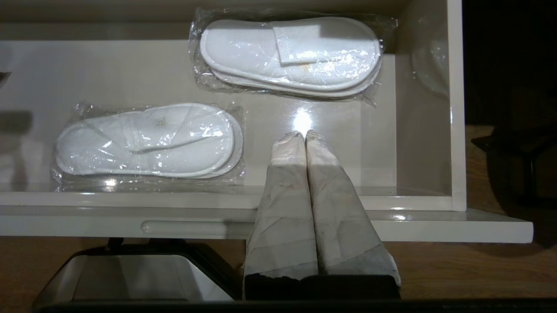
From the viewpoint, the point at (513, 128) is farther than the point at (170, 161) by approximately 40.2 centimetres.
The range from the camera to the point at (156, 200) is 27.5 centimetres.
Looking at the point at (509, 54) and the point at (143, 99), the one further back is the point at (509, 54).
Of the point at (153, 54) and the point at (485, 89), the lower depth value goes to the point at (153, 54).
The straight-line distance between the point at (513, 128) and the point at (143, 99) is 96.1 centimetres.
